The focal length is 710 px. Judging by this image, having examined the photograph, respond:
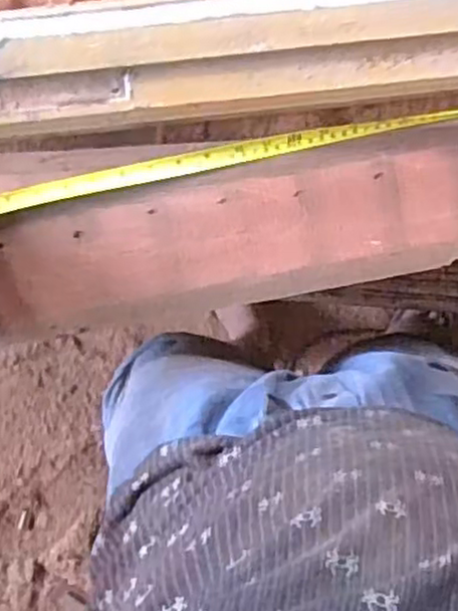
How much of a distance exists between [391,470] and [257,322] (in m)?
1.00

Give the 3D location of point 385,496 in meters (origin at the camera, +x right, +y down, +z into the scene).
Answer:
(0.074, 0.090, 0.332)

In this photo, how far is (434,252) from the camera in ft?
2.07

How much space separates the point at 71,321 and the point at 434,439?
37.3 cm

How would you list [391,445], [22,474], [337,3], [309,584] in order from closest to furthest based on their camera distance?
[309,584] < [391,445] < [337,3] < [22,474]

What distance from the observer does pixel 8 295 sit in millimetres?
652

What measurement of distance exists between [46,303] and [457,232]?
380mm

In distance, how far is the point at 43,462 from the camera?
1439 millimetres

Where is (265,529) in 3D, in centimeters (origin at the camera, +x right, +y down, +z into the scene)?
(1.8, 10.6, 33.7)

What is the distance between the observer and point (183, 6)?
0.62 m

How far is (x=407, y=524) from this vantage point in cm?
31.8

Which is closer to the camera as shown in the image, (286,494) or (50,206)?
(286,494)

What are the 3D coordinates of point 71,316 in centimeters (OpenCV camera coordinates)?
(-14.3, 0.9, 65.7)

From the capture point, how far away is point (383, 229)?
63.0 centimetres

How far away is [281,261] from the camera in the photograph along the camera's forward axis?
2.132ft

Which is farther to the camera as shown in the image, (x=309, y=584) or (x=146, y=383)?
(x=146, y=383)

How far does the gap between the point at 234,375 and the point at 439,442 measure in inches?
10.42

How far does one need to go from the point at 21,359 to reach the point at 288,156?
94.2cm

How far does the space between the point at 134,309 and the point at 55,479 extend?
896mm

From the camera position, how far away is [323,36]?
63.3 centimetres

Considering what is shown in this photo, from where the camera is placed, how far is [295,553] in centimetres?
31.4

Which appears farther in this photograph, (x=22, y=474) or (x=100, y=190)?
(x=22, y=474)

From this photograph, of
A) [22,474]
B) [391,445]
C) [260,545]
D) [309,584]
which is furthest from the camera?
[22,474]
